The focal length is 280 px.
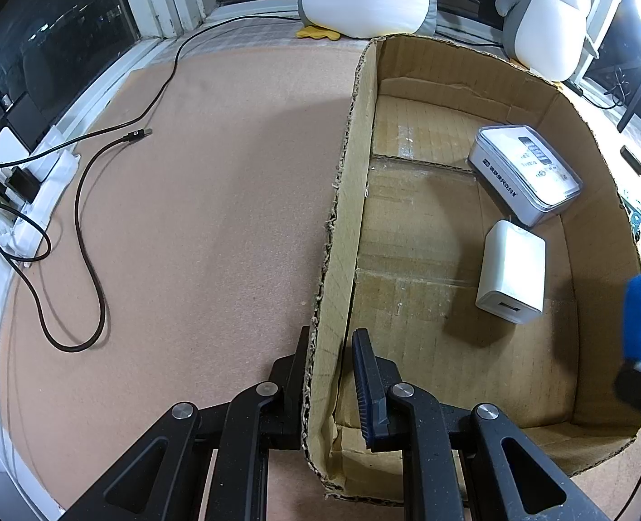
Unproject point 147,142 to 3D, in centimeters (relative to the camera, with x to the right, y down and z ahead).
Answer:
(-16.4, -11.0, 20.8)

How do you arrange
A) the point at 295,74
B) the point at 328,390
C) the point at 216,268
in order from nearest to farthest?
the point at 328,390 → the point at 216,268 → the point at 295,74

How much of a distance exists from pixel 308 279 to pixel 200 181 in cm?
11.0

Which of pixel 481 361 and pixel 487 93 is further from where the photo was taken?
pixel 487 93

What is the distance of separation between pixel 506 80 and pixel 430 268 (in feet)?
0.585

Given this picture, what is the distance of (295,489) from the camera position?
106 mm

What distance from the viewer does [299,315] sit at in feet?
0.471

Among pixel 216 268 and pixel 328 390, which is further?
pixel 216 268

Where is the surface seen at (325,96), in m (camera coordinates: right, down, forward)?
(0.003, -0.143, 0.213)

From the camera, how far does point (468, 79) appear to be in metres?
0.169

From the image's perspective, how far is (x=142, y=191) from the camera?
0.184 meters

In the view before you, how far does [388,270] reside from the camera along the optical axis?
0.474 ft

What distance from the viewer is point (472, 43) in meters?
0.283

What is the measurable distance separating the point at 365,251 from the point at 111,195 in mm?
215

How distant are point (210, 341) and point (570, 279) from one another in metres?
0.234

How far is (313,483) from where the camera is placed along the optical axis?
0.108 meters

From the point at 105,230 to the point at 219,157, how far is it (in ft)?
0.362

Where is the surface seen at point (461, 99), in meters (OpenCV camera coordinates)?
(0.118, -0.139, 0.187)

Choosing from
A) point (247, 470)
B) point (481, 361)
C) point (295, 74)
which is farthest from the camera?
point (295, 74)

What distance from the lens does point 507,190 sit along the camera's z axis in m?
0.138

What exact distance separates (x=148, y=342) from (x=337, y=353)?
115mm

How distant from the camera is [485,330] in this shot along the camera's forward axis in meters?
0.127
